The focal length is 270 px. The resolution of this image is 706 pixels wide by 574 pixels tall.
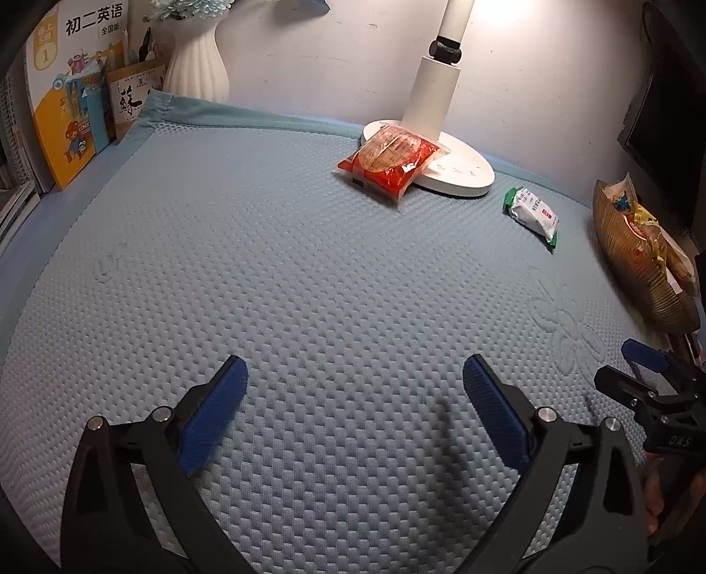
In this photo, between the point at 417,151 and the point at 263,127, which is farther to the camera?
the point at 263,127

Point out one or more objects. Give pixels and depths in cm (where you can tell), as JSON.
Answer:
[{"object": "green-and-white packet", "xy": [533, 215], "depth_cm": 21.8}, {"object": "dark screen", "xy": [666, 124]}, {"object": "ribbed brown bowl", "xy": [636, 274]}, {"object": "red snack packet", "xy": [391, 161], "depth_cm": 19.2}]

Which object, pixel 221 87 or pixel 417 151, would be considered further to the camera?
pixel 221 87

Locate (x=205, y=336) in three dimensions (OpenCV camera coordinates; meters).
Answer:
(-0.072, 0.025, 0.118)

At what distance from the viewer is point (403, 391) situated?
0.120m

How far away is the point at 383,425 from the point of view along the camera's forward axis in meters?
0.108

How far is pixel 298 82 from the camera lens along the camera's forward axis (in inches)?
11.45

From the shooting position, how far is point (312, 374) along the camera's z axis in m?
0.118

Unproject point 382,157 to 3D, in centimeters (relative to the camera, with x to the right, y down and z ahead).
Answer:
(2.3, -9.8, 19.4)

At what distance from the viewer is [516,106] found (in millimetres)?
292

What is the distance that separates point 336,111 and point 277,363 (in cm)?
34.9

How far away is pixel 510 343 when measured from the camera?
5.69 inches

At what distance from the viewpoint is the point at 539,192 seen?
0.296 meters

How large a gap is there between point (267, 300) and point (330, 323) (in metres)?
0.035

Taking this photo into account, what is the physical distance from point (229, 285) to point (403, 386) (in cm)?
10.4

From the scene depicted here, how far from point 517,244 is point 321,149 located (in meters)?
0.206

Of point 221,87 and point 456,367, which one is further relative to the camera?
point 221,87

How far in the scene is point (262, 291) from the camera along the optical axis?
0.139m
